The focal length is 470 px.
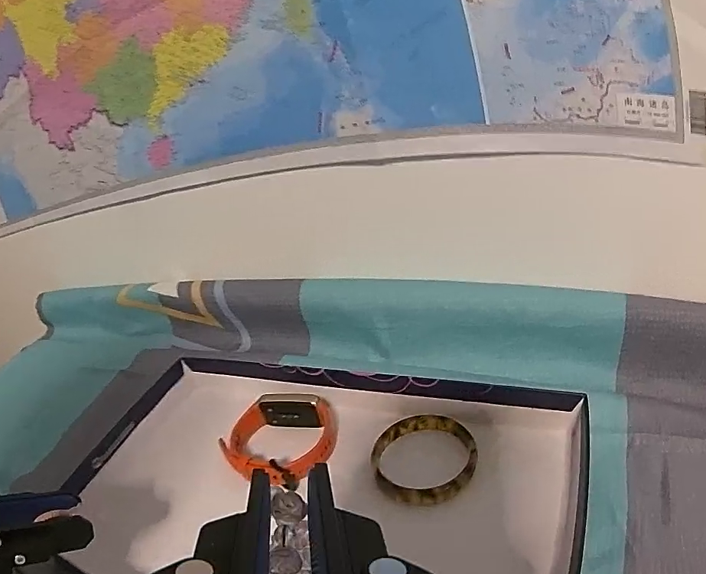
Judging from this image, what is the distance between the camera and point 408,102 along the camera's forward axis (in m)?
0.30

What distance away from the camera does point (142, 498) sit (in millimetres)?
262

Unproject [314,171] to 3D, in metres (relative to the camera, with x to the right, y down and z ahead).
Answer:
(-0.027, -0.088, 0.350)

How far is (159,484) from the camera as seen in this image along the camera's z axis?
271 mm

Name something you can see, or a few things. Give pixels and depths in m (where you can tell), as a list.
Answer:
- coloured map (206, 12): 0.304 m
- clear crystal bead bracelet (291, 553)

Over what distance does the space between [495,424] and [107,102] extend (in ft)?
1.39

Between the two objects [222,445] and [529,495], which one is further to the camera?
[222,445]

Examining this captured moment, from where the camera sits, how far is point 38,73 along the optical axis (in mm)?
383

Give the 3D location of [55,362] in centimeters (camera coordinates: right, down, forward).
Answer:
(-34.4, 7.8, 46.1)

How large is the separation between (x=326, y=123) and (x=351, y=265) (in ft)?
0.38

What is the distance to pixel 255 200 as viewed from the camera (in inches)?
15.00

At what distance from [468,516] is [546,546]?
0.05 metres

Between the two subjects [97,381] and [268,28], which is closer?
[268,28]

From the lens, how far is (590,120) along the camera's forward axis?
257mm

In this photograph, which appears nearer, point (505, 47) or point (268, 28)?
point (505, 47)

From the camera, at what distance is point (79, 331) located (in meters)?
0.53

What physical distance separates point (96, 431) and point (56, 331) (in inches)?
11.93

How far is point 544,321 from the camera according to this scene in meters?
0.31
